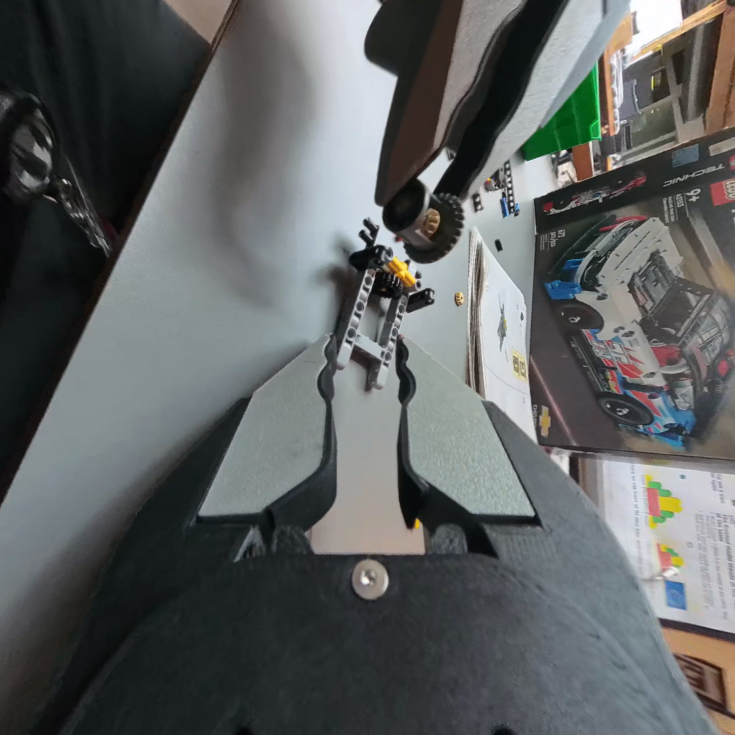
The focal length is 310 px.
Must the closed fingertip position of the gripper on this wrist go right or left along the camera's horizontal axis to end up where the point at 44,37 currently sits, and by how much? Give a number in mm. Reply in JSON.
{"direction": "left", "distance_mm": 147}

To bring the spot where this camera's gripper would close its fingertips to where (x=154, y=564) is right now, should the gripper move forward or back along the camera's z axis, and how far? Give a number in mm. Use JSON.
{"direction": "back", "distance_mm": 98}

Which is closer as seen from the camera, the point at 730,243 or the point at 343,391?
the point at 343,391

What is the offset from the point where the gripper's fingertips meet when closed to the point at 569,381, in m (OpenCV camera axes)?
(0.281, 0.033, 0.277)

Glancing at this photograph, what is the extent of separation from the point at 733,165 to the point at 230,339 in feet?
2.16

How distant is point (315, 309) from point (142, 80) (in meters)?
0.16

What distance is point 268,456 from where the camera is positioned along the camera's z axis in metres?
0.08

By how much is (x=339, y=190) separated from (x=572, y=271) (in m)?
0.47

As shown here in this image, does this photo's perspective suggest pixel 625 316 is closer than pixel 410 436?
No

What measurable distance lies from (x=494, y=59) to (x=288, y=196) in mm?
100

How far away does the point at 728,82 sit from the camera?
455.6cm

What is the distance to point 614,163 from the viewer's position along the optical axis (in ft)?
12.02

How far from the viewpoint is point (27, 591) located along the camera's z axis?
79mm

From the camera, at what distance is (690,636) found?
38.8 cm

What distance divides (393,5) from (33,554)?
0.21m

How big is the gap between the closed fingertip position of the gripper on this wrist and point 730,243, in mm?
522

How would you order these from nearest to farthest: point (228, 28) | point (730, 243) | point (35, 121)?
point (35, 121), point (228, 28), point (730, 243)

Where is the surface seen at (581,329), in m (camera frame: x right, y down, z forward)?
(0.311, -0.055, 0.449)

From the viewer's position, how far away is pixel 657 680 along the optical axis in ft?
0.14

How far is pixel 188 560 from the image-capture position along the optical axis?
0.06 m

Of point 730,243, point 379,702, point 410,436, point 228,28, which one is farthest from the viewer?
point 730,243

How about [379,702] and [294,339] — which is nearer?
[379,702]

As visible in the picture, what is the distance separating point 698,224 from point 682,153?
0.394ft

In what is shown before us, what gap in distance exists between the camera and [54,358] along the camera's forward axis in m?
0.09

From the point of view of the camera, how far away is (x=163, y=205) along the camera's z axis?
0.11m

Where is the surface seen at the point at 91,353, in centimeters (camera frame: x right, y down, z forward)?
(-8.2, -0.4, 9.1)

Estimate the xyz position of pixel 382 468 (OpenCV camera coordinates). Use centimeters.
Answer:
(0.9, 6.2, 19.0)
